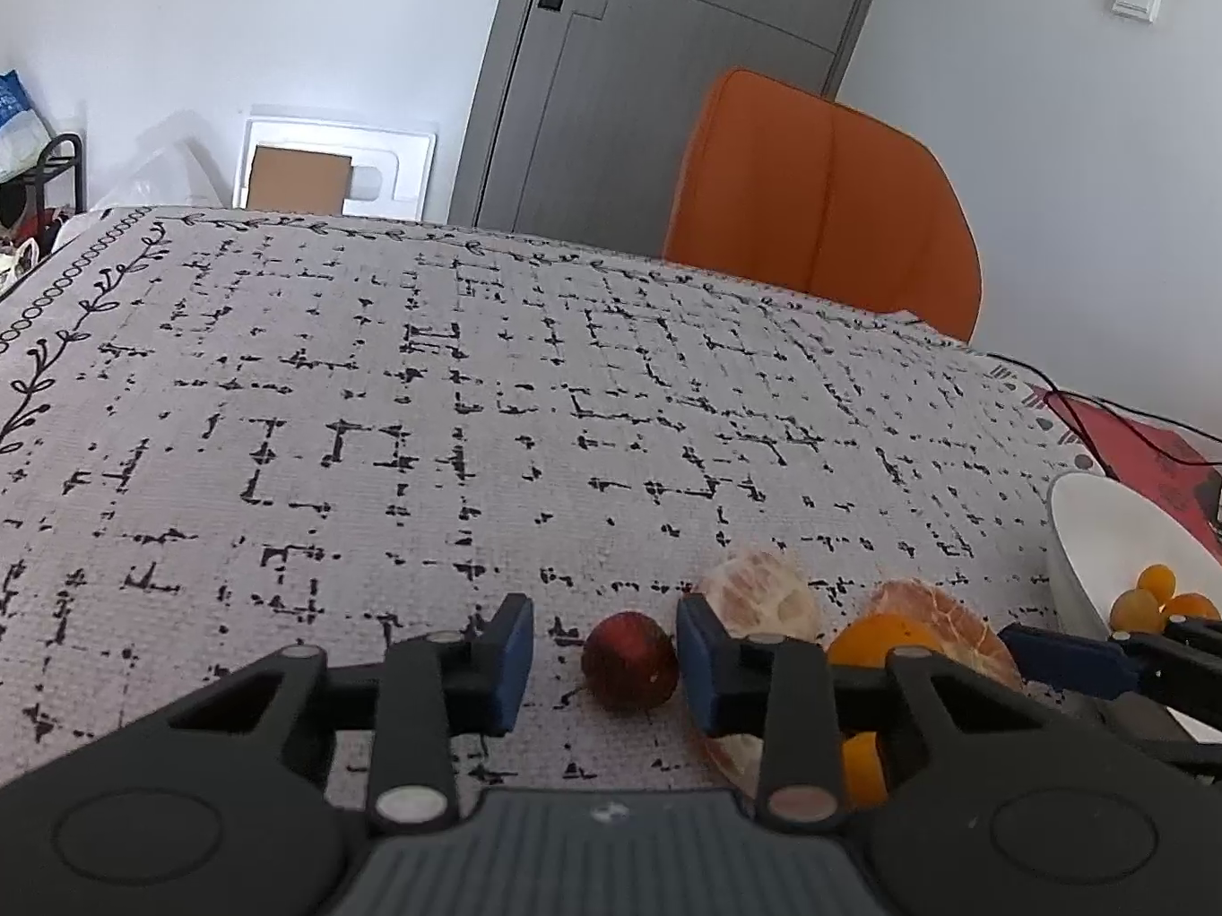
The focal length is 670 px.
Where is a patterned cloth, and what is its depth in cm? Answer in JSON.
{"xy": [219, 441], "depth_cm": 19.2}
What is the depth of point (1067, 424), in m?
0.465
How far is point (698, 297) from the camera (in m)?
0.412
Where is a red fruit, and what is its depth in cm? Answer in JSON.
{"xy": [627, 660], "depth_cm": 15.6}
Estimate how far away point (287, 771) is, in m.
0.060
